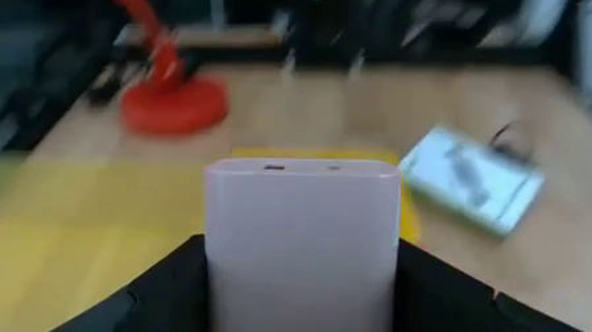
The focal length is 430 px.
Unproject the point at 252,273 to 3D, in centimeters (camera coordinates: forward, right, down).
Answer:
(8.3, -0.9, 2.1)

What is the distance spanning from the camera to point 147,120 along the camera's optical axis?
1.715ft

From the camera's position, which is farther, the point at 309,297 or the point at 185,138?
the point at 185,138

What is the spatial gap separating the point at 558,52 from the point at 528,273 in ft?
1.56

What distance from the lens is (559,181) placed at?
1.535 feet

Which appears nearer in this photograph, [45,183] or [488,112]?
[45,183]

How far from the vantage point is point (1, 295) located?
319mm

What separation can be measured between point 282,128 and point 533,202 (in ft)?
0.94

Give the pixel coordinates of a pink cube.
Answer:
(302, 265)

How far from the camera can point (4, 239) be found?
37.1cm

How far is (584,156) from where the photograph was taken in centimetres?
50.9

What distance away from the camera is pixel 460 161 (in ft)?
1.45

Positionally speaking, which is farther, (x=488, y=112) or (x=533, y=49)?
(x=533, y=49)

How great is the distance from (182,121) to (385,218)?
0.47 metres

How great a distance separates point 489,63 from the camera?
0.71m

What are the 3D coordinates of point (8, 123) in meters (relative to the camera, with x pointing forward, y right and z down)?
(0.608, -0.435, -0.065)

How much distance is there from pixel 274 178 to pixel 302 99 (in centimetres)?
54.8

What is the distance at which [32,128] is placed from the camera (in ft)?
1.70
